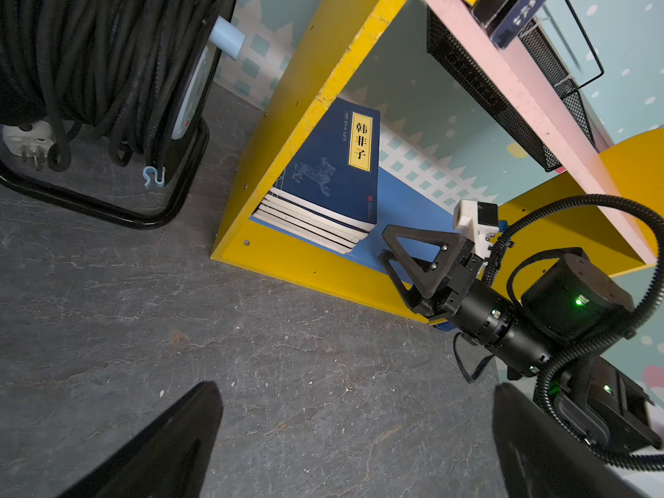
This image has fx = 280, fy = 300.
Question: I want to know how far point (78, 327) is from the camera. Give it in cm.
Answer: About 32.6 cm.

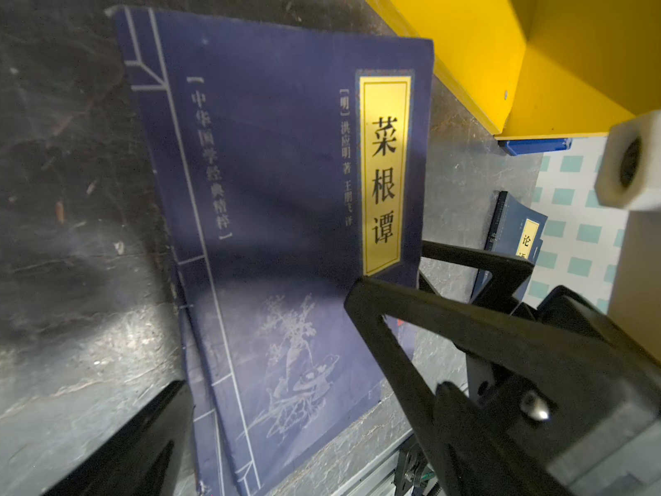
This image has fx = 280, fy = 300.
Question: I want to know how far point (111, 187) is from the camera. Give it in cm.
Answer: About 9.8 cm.

